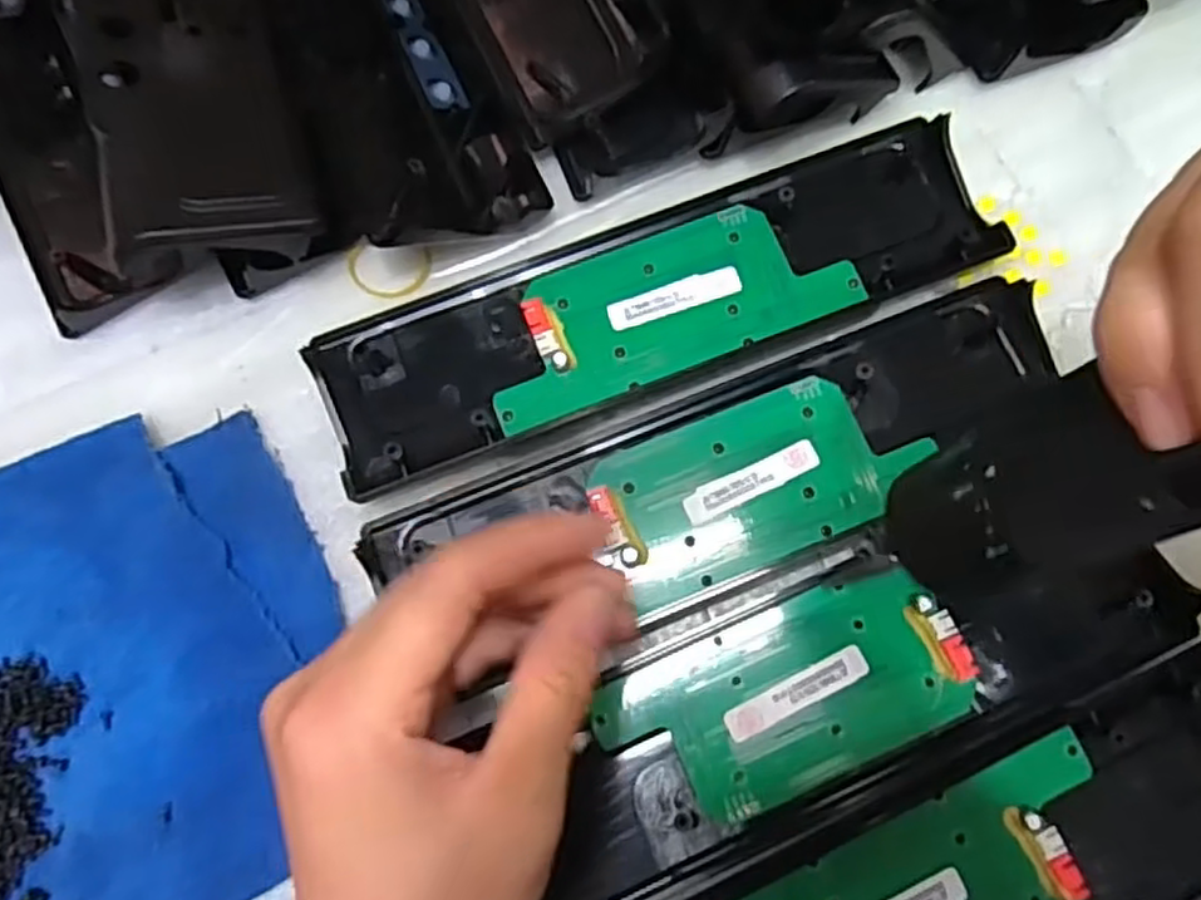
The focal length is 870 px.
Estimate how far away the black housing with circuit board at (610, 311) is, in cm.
32.2
